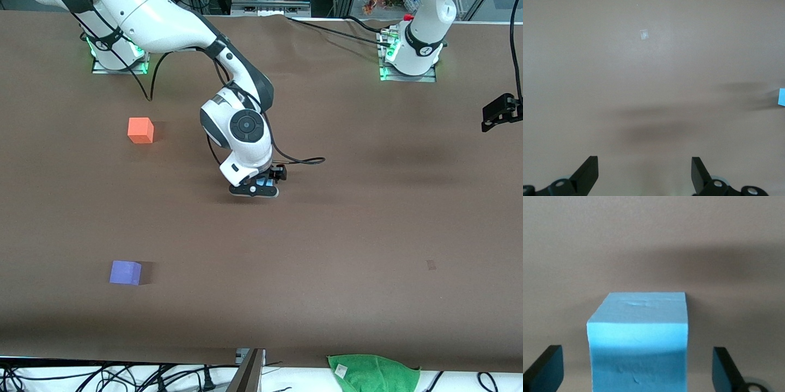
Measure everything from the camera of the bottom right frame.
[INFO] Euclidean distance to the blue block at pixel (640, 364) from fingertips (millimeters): 12
